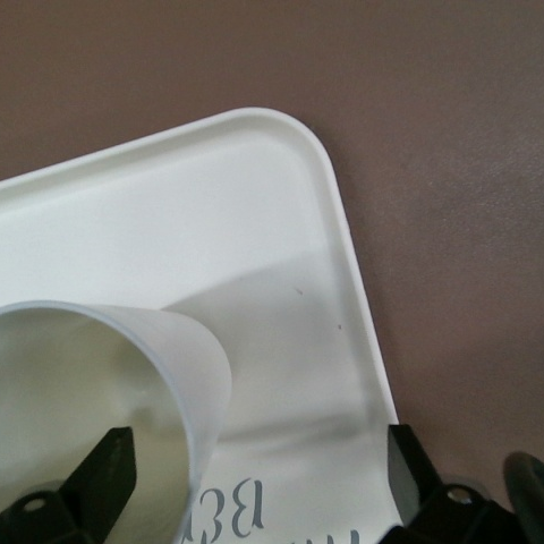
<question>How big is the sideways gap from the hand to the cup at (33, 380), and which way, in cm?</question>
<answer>left by 8.0 cm</answer>
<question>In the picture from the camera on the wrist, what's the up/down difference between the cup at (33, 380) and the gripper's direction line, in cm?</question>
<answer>up by 2.3 cm</answer>
